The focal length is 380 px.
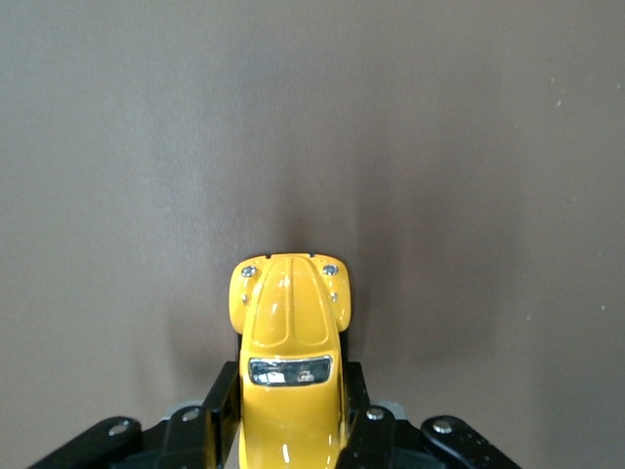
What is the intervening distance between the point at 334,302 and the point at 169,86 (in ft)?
0.354

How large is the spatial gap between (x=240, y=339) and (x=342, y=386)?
46 mm

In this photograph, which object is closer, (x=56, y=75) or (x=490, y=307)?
(x=56, y=75)

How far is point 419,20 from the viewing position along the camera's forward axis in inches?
6.08

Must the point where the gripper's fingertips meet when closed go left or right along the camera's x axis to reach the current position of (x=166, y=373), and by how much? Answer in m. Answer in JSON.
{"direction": "left", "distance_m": 0.055}

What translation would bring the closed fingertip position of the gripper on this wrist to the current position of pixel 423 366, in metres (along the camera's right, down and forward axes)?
(0.060, -0.004, 0.008)

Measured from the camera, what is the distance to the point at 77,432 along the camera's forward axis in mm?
165

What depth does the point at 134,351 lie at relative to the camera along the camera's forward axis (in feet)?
0.534

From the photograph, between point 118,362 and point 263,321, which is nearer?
point 263,321

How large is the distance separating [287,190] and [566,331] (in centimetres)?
14.5

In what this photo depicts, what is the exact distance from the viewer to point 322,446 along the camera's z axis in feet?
0.431

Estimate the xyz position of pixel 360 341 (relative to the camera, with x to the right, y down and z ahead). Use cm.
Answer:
(2.0, 4.6, 16.9)

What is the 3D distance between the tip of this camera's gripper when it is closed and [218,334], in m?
0.038

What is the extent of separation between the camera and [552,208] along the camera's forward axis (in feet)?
0.551

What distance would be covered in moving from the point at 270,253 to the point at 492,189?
0.101 metres

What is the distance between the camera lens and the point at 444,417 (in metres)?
0.110

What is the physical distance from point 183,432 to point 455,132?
15.0 cm

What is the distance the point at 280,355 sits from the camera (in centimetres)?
13.4

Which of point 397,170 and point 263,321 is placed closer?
point 263,321

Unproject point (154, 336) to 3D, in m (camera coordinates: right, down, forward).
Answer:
(-0.069, 0.042, 0.163)

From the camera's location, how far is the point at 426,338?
0.171 meters

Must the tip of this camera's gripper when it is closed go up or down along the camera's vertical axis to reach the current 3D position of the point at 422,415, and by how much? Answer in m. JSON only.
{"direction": "down", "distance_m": 0.020}

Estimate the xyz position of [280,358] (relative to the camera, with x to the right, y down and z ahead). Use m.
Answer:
(-0.012, 0.042, 0.134)

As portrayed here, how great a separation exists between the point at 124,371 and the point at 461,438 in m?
0.138

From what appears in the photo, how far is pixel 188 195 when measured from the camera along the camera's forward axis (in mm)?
157
